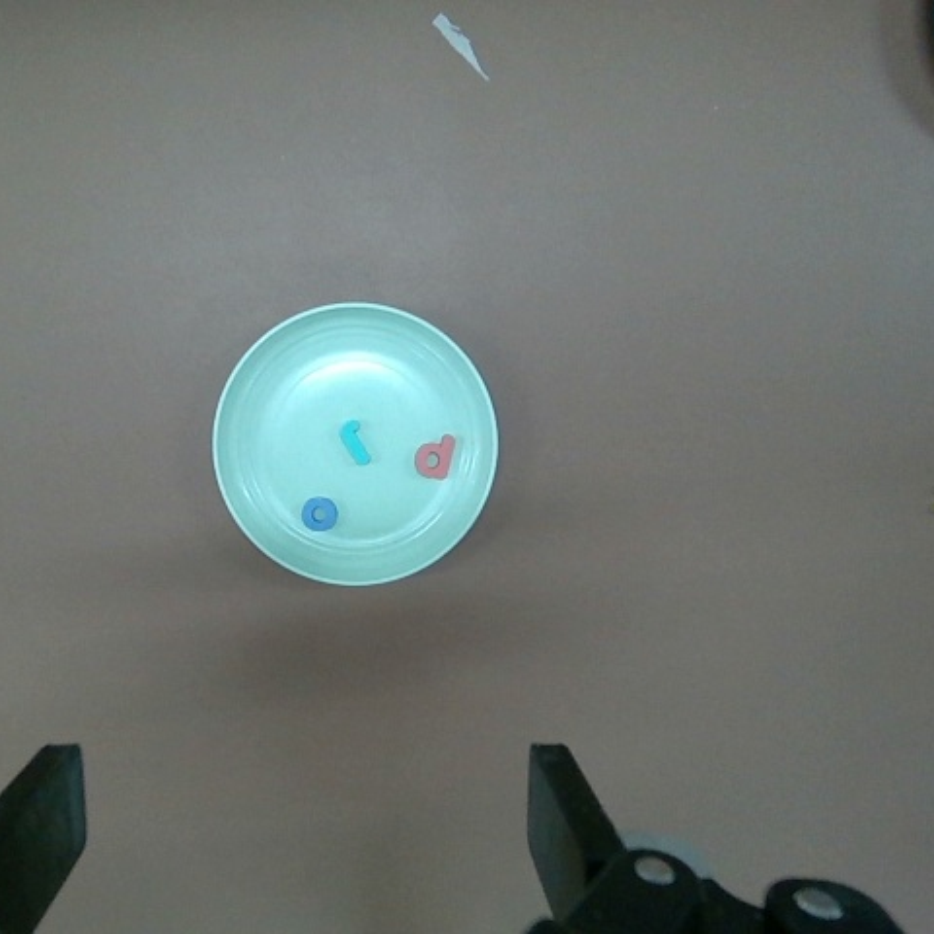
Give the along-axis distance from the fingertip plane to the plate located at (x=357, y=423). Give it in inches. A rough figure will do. 15 in
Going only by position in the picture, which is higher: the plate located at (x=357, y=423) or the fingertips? the plate located at (x=357, y=423)
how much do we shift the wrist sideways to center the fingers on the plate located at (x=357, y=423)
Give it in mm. 10 mm right
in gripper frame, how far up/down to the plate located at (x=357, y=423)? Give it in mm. 66 mm up
